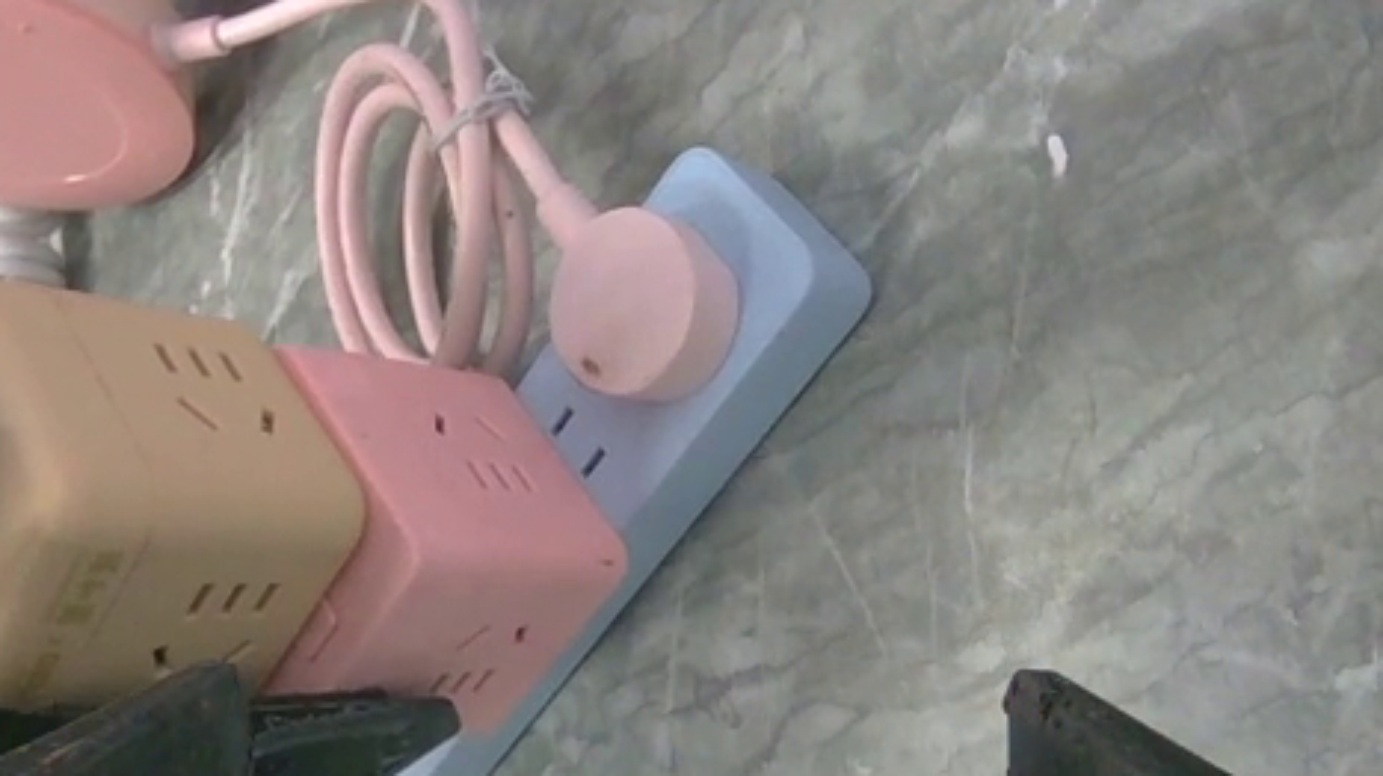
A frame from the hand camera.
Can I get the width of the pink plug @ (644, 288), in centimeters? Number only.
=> 3.6
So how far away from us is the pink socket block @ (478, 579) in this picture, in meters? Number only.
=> 0.229
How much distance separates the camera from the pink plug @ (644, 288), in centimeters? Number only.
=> 24.4
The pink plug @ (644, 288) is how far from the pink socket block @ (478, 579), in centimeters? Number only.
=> 6.3
